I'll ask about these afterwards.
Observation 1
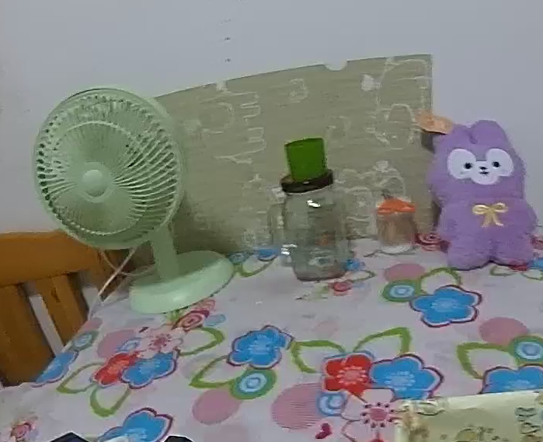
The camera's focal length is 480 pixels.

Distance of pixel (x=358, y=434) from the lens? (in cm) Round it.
36 centimetres
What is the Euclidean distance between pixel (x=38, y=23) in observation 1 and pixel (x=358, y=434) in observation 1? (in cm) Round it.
85 centimetres
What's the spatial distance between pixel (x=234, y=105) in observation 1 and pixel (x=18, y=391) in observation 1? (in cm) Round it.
60 centimetres
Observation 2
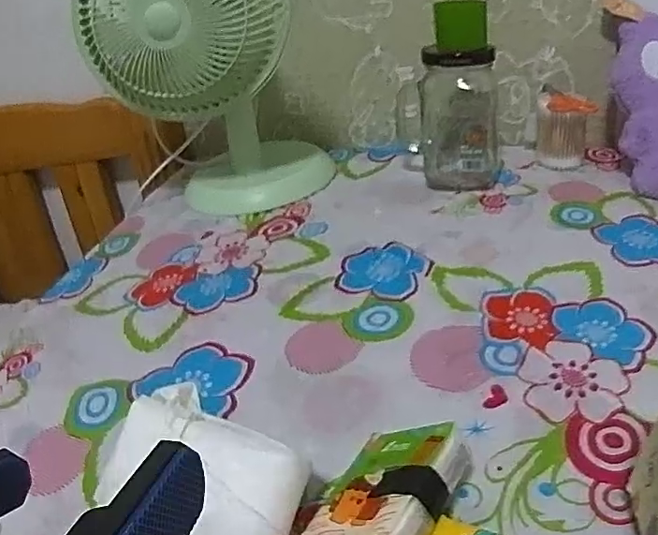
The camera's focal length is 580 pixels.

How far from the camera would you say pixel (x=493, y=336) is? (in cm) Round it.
36 centimetres
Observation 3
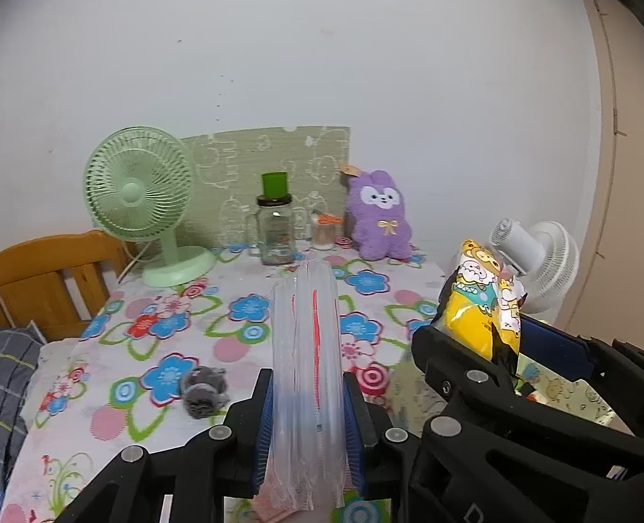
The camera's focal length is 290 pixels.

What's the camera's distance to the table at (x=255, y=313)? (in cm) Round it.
45 centimetres
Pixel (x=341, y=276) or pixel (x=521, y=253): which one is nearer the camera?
pixel (x=341, y=276)
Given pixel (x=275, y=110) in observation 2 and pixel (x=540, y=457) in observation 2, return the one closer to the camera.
pixel (x=540, y=457) in observation 2
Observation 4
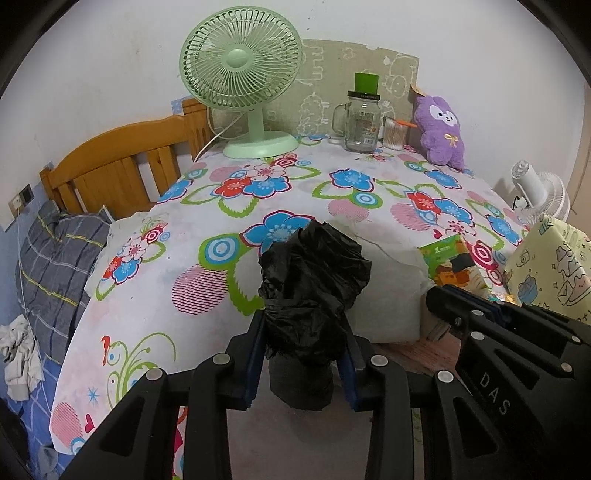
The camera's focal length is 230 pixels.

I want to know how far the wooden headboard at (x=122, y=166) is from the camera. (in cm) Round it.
54 centimetres
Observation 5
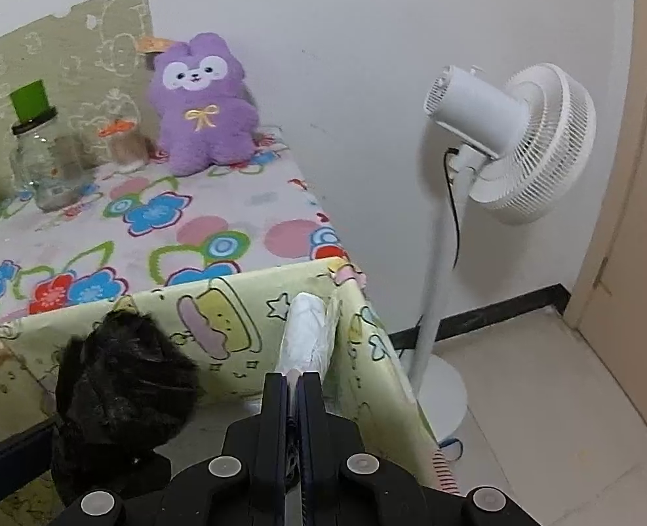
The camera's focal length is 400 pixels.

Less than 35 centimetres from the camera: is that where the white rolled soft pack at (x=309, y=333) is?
yes
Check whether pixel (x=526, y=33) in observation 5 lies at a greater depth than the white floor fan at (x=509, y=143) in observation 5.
yes
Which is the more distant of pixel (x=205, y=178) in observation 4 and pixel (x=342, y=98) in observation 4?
pixel (x=342, y=98) in observation 4
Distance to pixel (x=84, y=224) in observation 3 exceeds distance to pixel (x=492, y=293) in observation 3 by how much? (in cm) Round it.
47 centimetres
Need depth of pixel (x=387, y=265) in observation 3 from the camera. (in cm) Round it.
61 centimetres
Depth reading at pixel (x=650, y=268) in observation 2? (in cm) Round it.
40 centimetres
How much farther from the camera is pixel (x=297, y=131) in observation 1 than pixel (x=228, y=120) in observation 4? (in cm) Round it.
22 centimetres
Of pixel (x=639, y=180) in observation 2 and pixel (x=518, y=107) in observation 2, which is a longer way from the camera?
pixel (x=518, y=107) in observation 2
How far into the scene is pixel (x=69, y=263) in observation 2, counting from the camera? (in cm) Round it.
95 centimetres
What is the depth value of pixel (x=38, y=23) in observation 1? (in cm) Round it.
76 centimetres
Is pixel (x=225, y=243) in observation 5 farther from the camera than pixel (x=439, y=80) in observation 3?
no
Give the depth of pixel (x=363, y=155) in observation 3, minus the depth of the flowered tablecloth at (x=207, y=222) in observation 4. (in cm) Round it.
41 centimetres
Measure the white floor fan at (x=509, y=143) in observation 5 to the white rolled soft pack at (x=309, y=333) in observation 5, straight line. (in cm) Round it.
55 centimetres
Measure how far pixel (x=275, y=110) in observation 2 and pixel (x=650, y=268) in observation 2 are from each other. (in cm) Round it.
50 centimetres
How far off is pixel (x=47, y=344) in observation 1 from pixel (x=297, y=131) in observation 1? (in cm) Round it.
73 centimetres
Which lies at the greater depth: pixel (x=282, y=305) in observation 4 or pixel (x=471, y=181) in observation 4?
pixel (x=471, y=181) in observation 4
